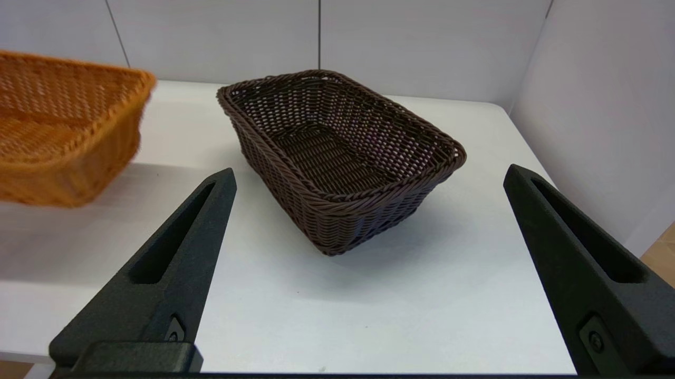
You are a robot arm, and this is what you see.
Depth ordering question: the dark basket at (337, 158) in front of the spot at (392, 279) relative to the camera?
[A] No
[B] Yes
A

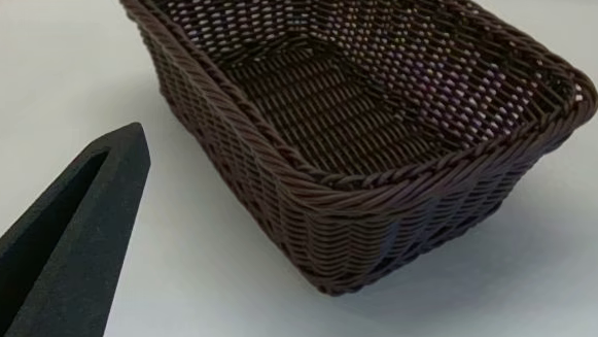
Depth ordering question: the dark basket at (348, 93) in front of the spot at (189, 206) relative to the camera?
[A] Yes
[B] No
B

